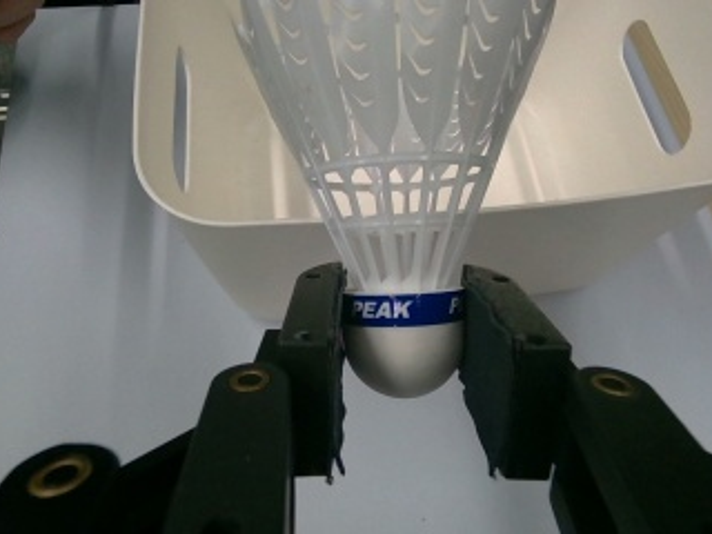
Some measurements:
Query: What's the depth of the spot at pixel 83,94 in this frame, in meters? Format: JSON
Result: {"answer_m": 0.366}
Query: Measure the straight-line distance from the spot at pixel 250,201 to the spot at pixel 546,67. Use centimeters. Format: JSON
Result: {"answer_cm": 22.7}
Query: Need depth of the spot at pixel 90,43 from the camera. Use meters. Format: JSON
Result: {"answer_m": 0.382}
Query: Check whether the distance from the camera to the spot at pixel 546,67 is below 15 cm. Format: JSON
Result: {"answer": false}
